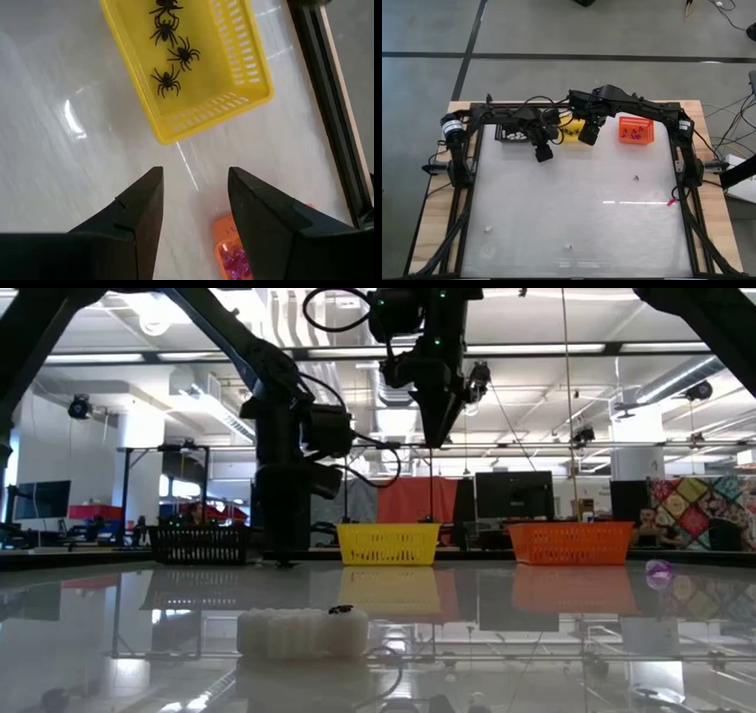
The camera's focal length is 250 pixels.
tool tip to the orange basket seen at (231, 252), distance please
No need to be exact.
244 mm.

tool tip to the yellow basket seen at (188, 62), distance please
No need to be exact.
177 mm.

